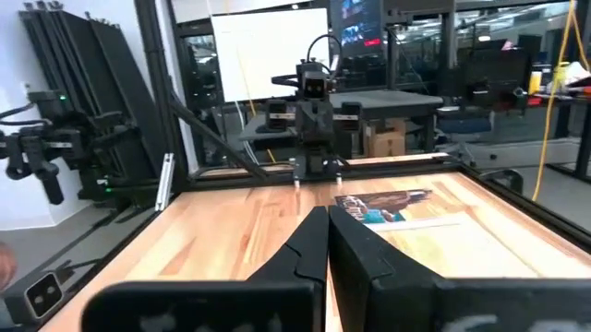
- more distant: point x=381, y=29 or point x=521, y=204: point x=381, y=29
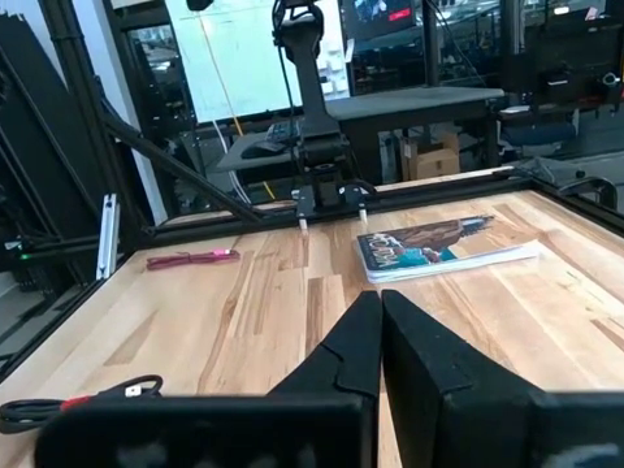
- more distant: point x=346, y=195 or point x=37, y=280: point x=37, y=280
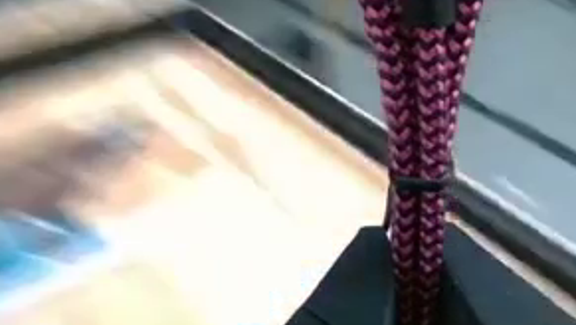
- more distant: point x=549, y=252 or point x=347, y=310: point x=549, y=252
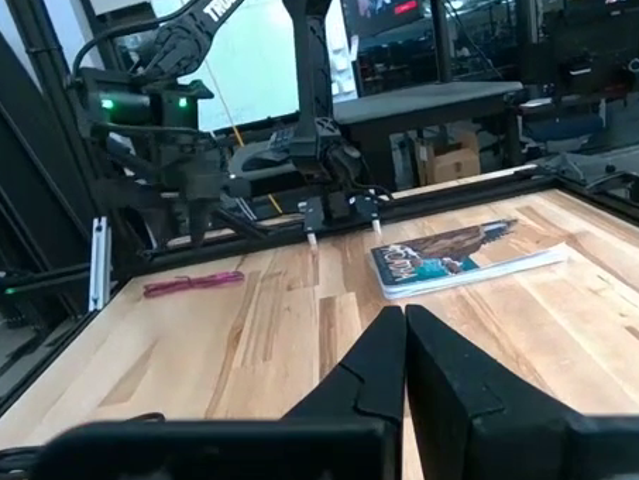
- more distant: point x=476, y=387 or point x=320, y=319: point x=320, y=319
